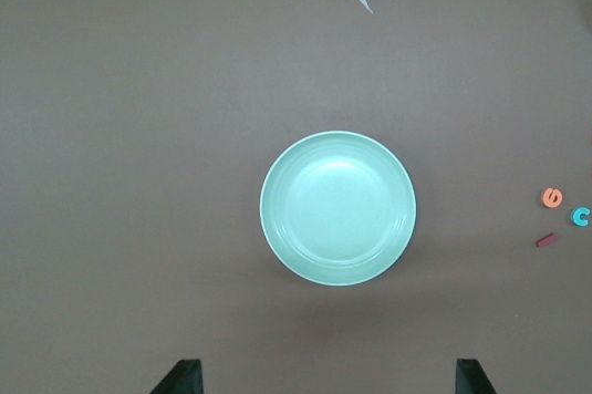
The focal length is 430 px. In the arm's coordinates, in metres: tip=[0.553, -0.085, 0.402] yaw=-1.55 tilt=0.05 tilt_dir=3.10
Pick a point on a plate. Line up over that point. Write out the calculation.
Plate: at (338, 198)
Going straight down, the gripper lands at: (350, 212)
Gap right in the picture ≈ -0.016 m
Gap up in the picture ≈ 0.018 m
Picture right, in the arm's axes = (cos(yaw), sin(yaw)) = (cos(-1.55), sin(-1.55)) = (0.021, -1.000)
Picture up, in the arm's axes = (-sin(yaw), cos(yaw)) = (1.000, 0.021)
Move = gap right × picture right + gap up × picture up = -0.016 × (0.021, -1.000) + 0.018 × (1.000, 0.021) = (0.018, 0.016) m
New position = tip + move = (0.553, -0.085) + (0.018, 0.016) = (0.571, -0.069) m
Length of the move = √(0.018² + 0.016²) = 0.024 m
Lined up before moving (within 0.02 m)? 0.024 ≥ 0.02, so no
